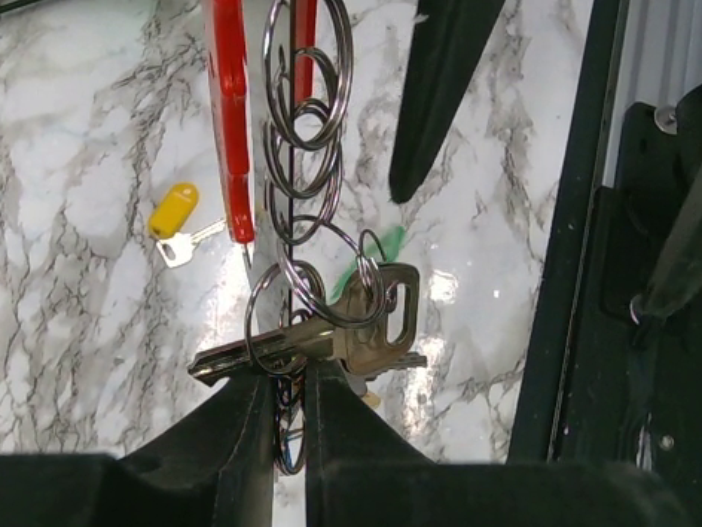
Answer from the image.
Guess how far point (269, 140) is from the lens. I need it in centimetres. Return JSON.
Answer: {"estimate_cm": 11.4}
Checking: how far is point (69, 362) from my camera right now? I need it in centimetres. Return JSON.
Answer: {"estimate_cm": 37.4}
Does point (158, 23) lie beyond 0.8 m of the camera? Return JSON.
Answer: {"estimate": false}
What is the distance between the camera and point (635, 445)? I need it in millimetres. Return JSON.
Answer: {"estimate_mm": 427}
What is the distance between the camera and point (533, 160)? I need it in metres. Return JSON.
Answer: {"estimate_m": 0.493}
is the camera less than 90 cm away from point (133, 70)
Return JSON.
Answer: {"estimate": true}
